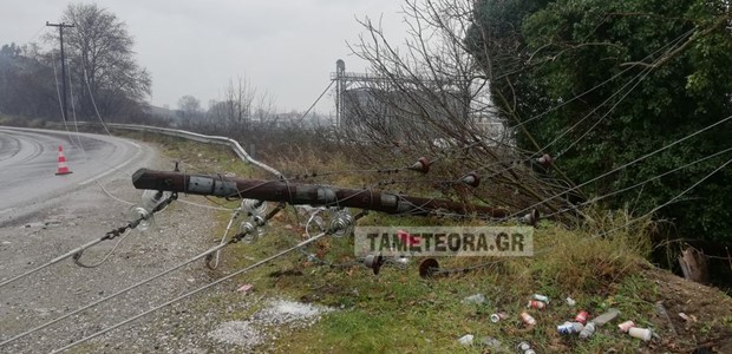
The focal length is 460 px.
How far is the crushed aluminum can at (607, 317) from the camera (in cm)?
344.3
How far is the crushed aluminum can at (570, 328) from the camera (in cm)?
333.2
